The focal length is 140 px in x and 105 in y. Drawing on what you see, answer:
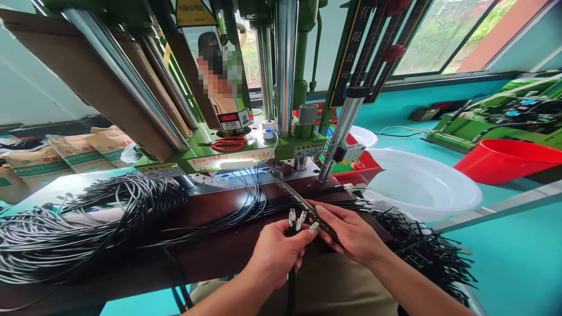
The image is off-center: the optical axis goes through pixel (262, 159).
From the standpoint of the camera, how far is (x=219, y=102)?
0.306m

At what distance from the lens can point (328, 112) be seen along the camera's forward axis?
319 millimetres

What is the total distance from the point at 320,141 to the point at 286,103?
0.474 feet

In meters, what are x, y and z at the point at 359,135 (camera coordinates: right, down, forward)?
(0.825, -0.277, 1.204)

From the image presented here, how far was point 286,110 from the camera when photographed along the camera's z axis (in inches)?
12.11

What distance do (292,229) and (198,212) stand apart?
9.41 inches

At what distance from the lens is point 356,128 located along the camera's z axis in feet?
3.986

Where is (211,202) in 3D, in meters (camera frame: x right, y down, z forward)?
(-0.139, 0.154, 0.382)

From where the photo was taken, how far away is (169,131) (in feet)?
0.988

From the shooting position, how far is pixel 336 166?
52.9 cm

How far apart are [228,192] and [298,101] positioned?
0.379 meters

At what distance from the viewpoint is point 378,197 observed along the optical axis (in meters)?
0.680

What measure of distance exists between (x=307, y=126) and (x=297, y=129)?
0.025m

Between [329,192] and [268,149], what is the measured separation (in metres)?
0.220

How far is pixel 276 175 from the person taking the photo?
1.125ft

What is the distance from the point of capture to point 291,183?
1.384 ft

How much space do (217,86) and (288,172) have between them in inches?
13.62

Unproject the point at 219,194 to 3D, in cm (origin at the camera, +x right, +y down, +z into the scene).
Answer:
(-12.5, 13.2, 40.3)
